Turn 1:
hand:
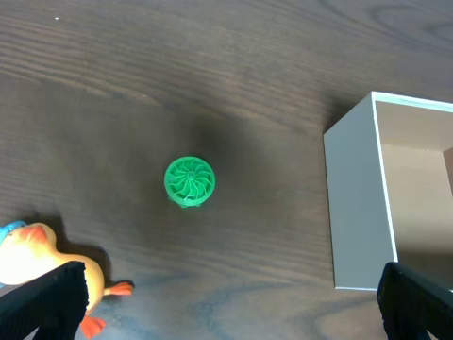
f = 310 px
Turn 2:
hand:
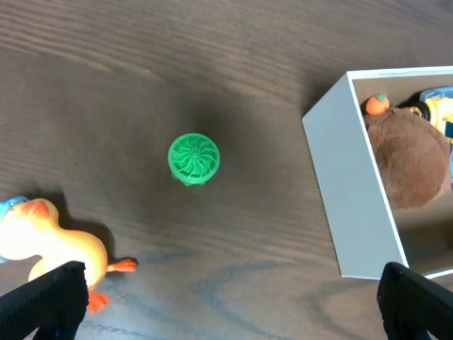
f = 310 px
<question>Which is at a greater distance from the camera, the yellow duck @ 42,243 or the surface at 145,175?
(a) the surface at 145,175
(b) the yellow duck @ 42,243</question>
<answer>(a)</answer>
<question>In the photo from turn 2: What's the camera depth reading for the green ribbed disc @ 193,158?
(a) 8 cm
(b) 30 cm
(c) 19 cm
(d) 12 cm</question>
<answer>(b)</answer>
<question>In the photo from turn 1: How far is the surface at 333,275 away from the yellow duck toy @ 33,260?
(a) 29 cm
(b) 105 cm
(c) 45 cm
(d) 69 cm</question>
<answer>(a)</answer>
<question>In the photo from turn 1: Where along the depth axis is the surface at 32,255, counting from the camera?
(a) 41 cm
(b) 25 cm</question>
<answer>(b)</answer>
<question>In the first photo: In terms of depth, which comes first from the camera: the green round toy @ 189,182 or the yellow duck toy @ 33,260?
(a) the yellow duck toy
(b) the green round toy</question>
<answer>(a)</answer>
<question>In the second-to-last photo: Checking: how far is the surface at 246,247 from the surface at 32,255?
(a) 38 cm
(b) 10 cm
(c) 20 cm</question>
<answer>(c)</answer>
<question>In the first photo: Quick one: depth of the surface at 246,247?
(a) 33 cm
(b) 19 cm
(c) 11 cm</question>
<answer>(a)</answer>
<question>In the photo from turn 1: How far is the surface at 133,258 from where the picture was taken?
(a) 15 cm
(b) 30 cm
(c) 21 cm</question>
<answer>(b)</answer>
